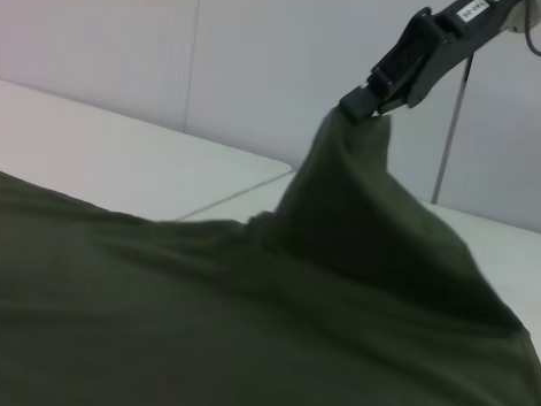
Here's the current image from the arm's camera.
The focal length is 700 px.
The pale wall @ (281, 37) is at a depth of 86 cm.
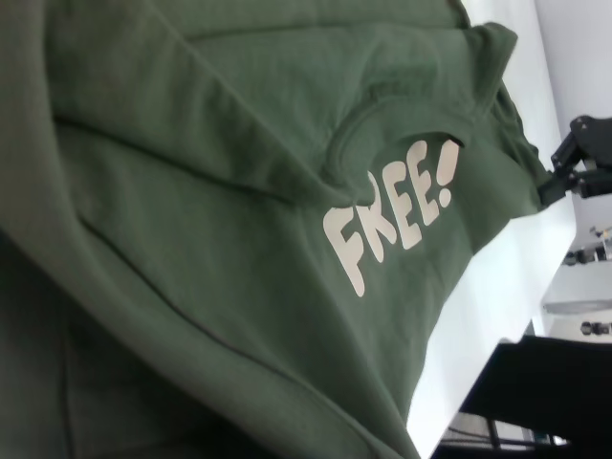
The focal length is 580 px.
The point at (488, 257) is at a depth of 46 cm.
